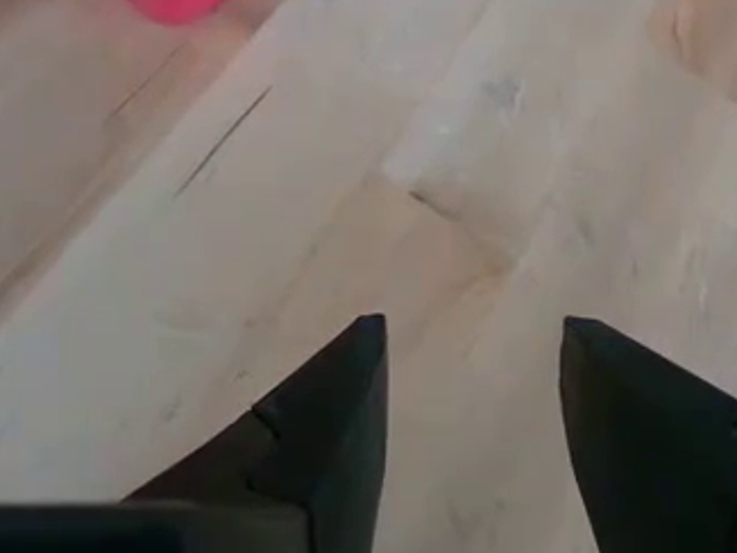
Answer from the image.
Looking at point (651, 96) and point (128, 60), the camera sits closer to point (128, 60).
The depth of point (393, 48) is 20.0cm.
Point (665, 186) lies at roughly 20.8cm from the camera.
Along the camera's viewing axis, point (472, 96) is 20.2cm out.
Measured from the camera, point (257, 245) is 17.6cm away.
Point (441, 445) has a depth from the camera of 17.3cm.
